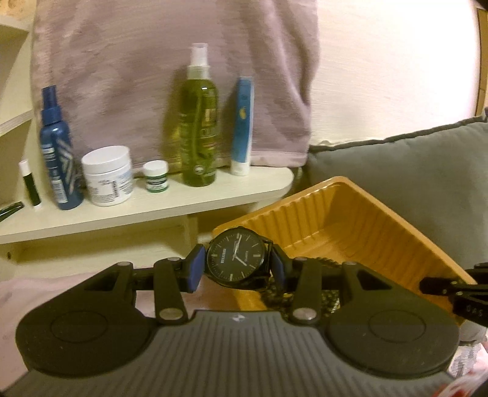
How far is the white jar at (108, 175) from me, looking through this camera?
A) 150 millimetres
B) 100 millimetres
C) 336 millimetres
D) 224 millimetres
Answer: D
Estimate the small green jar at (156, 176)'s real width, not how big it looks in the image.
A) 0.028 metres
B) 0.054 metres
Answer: A
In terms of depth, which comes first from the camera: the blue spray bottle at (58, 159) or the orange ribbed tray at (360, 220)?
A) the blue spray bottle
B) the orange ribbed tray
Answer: A
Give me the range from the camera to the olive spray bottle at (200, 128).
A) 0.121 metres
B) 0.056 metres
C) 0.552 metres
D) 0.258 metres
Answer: D
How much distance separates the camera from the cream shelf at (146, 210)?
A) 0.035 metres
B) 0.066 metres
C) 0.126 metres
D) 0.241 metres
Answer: D
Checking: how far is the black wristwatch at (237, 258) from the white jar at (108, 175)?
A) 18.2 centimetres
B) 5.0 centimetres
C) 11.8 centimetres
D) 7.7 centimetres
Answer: A
